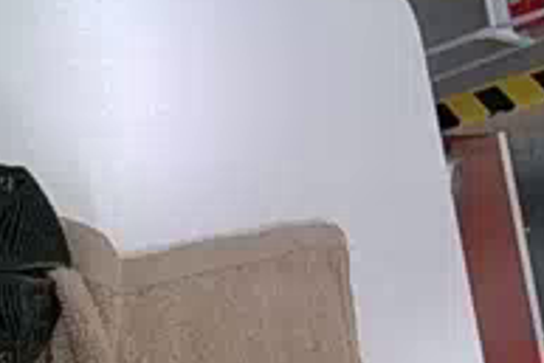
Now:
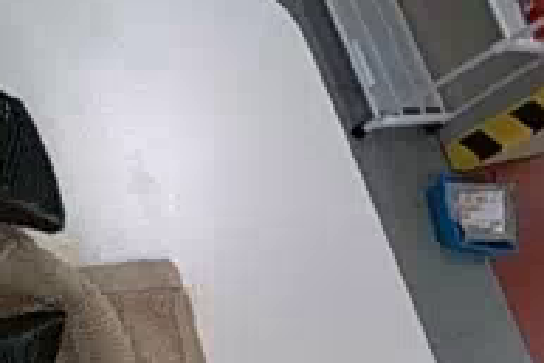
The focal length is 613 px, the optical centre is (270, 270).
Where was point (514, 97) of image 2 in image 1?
[481, 79]
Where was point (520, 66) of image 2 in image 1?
[493, 52]
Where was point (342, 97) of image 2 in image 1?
hidden
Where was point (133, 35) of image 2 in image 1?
[329, 16]
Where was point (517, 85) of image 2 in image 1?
[486, 69]
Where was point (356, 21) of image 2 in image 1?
out of view
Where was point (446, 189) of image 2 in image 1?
hidden
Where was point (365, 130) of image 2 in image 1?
hidden
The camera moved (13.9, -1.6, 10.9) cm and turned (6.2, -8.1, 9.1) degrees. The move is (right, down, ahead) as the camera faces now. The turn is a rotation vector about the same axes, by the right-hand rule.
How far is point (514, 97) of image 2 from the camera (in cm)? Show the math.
Same point in image 1: (481, 79)
Lens distortion: small
Without the rotation = (481, 79) rotated by (-6.2, 8.1, -9.1) degrees = (545, 103)
Shift in x = 545 - 514 = 31 px
Pixels from centre = 545 - 270 = 275 px
Depth = (focal length · move right - pixels from centre · move ahead) / shift = (613 · 13.9 - 275 · 10.9) / 31 = (8520.7 - 2997.5) / 31 = 5523.2 / 31 = 178.2 cm
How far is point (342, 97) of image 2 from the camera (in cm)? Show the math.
Same point in image 1: hidden, so can't triangulate
Estimated depth ≈ 177.5 cm
